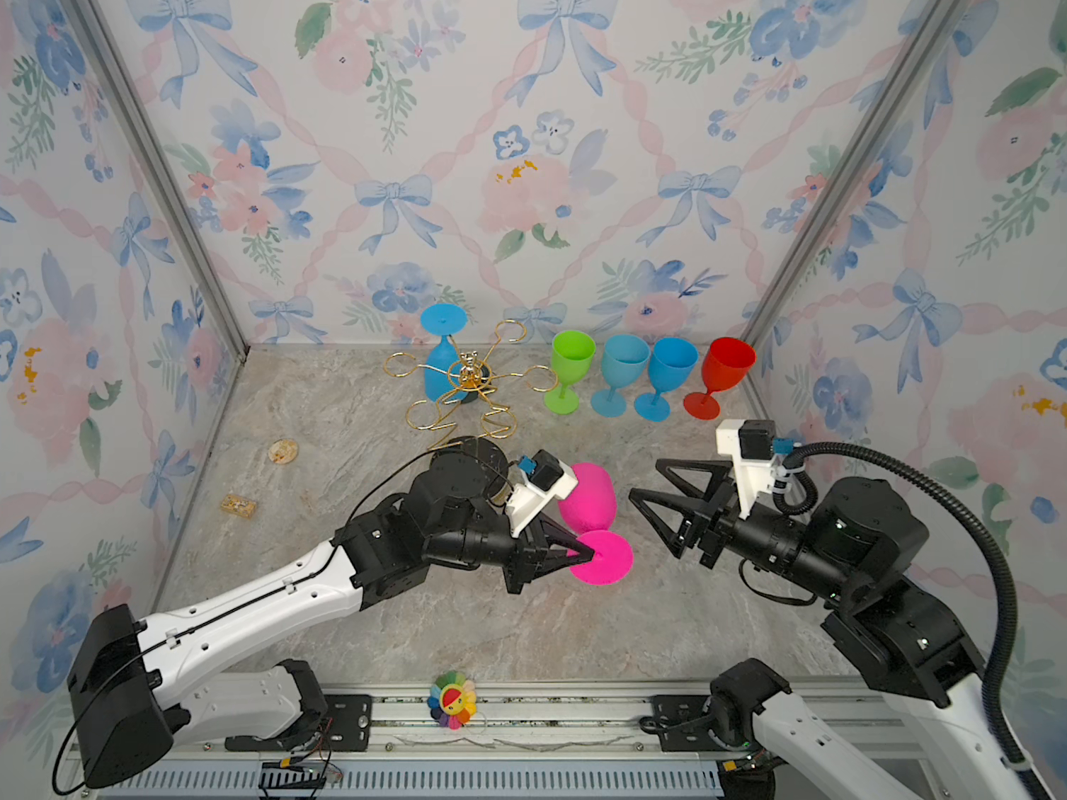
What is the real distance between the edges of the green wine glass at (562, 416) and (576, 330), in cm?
19.8
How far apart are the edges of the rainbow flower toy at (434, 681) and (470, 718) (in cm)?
7.1
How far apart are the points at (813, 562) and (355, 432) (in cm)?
81.7
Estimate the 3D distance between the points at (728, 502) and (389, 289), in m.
0.832
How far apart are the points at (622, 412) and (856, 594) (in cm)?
69.5
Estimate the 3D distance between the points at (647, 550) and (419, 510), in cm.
57.9
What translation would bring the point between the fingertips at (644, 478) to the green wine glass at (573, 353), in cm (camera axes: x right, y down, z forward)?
0.5, -17.9, 41.1
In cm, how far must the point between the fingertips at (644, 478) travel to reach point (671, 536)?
7.3
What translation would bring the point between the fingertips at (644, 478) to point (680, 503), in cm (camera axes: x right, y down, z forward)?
1.1, 1.3, -7.3
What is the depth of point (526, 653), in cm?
82.2
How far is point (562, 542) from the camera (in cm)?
59.3
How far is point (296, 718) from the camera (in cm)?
62.8
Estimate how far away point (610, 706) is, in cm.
78.4
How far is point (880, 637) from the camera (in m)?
0.430
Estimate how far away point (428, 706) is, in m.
0.773
